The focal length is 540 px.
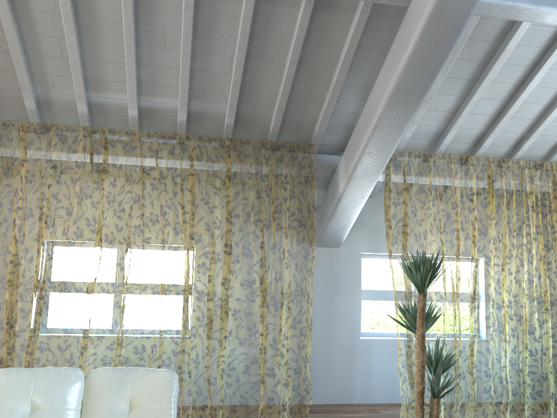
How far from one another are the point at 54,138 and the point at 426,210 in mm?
7716

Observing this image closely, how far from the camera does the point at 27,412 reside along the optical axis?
8.73 feet

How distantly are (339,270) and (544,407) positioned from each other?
7.62 metres

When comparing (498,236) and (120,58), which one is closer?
(120,58)

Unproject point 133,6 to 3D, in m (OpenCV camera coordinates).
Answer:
(-1.04, -1.45, 3.83)

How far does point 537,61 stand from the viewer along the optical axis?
4.58 meters

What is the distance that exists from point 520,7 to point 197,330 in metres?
7.96

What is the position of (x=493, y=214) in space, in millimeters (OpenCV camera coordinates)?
(6484, 155, 16304)

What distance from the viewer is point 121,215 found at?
34.5 feet

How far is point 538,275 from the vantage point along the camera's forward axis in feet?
38.7

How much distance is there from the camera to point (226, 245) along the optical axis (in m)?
15.0

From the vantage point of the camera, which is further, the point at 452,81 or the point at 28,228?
the point at 28,228

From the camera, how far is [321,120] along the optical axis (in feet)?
16.2

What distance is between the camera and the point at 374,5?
13.2 ft

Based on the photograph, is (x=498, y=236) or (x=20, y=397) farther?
(x=498, y=236)

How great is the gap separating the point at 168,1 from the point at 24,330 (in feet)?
26.5

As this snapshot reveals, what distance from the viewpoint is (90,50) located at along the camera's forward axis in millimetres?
4196

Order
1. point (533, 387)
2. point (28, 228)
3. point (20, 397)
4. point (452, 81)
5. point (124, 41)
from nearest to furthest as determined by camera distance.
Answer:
point (20, 397) → point (124, 41) → point (452, 81) → point (28, 228) → point (533, 387)

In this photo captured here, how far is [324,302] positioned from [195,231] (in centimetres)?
528

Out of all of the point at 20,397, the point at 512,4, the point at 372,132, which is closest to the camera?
the point at 20,397

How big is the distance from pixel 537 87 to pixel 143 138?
7.65 meters

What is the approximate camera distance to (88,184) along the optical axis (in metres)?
10.6

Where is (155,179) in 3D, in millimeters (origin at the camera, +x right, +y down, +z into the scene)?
(-2468, -592, 10808)
